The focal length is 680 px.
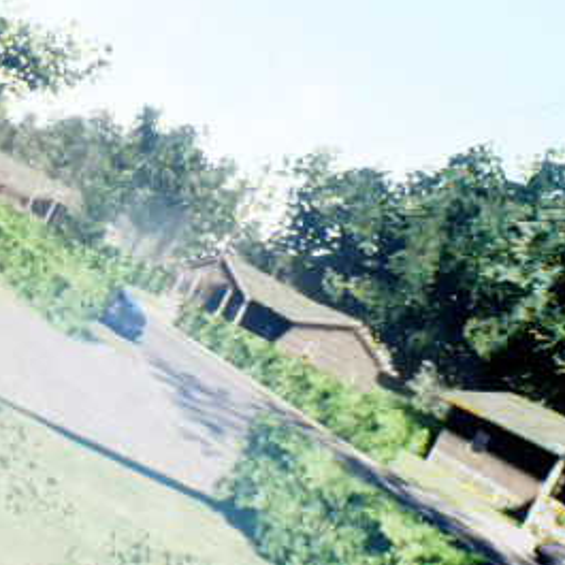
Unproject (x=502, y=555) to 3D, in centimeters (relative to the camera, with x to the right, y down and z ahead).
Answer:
(690, 902, 2451)

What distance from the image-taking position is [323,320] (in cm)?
5452

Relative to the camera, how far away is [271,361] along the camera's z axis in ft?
130

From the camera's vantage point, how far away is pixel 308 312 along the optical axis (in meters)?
55.7

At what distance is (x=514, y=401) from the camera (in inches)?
1965

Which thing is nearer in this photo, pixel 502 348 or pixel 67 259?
pixel 67 259

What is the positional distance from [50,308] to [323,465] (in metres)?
12.0

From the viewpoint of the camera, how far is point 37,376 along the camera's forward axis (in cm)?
1222

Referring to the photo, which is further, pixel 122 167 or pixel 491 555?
pixel 122 167

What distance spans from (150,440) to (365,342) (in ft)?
151

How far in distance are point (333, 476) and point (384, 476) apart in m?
18.6

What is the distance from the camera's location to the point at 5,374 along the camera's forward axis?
10.8 meters

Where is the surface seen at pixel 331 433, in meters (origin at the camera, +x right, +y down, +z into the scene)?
(2.00, 7.07, 32.90)

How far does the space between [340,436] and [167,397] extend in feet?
51.2

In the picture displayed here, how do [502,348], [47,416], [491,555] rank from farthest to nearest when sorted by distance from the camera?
1. [502,348]
2. [491,555]
3. [47,416]

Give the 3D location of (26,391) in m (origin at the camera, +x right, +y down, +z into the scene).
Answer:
(-4.23, 1.81, 10.65)

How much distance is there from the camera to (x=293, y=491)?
1092cm

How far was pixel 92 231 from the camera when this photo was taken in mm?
60948

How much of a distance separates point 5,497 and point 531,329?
58987mm

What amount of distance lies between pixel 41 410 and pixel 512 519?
3614cm

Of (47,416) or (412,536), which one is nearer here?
(412,536)

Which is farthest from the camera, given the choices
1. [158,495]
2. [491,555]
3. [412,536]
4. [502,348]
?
[502,348]

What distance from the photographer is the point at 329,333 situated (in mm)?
55912
